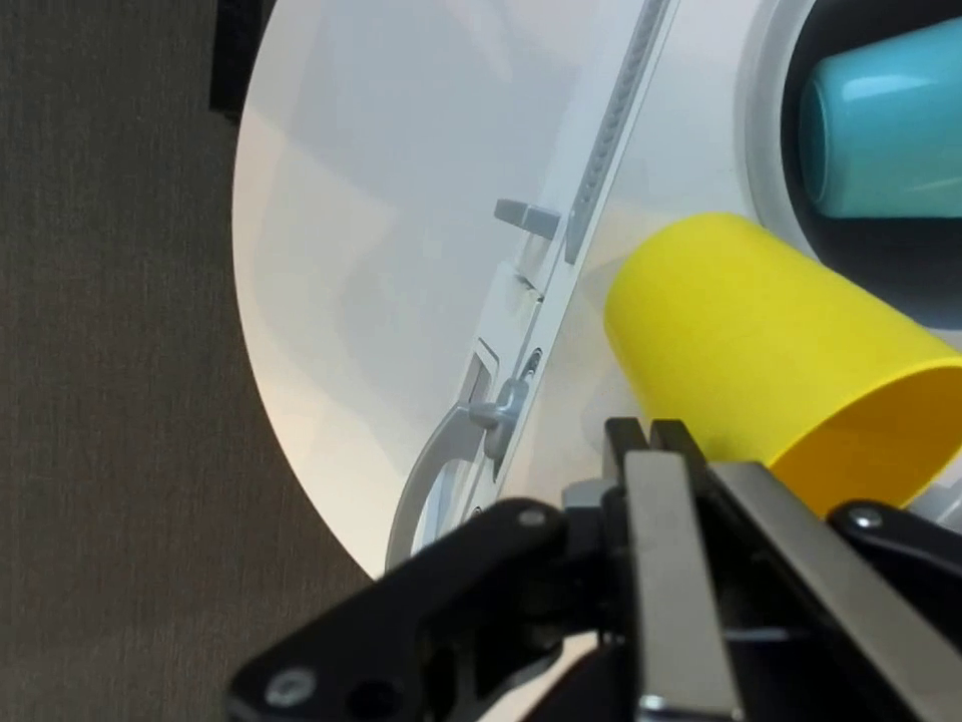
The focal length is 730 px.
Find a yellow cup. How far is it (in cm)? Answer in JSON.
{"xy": [814, 387], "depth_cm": 15.0}
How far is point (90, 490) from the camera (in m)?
1.40
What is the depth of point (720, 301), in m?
0.18
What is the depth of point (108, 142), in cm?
127.2
